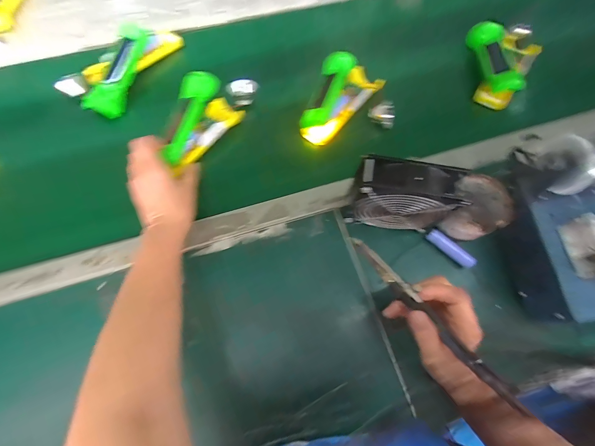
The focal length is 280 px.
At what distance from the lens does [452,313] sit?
278 mm

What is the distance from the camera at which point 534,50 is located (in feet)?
1.58

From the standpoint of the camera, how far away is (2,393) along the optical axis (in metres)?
0.36

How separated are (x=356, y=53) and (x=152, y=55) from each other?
77.4 centimetres

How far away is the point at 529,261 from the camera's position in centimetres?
35.2

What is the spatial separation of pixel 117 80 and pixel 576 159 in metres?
0.64

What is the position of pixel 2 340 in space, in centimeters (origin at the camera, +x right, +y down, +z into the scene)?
(-40.1, 16.0, 37.8)

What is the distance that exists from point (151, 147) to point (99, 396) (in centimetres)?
28.0

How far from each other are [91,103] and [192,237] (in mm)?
291

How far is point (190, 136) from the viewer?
420 millimetres

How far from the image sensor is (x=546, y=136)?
480mm

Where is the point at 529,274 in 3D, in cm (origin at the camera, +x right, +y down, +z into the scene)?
(29.4, 6.6, 35.6)

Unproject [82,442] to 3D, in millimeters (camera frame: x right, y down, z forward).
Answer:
(-148, 151, 192)

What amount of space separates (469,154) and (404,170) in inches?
9.43

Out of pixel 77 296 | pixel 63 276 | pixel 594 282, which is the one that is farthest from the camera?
pixel 77 296

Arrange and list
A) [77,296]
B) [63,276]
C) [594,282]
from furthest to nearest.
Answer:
[77,296] > [63,276] > [594,282]

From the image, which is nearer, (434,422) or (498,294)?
(434,422)

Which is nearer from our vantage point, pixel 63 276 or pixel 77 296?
pixel 63 276

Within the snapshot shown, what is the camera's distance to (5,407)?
1.177 feet

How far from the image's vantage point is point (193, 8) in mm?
614

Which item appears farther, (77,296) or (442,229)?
(77,296)

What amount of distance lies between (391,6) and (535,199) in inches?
30.46

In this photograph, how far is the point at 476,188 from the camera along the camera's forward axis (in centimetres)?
39.3
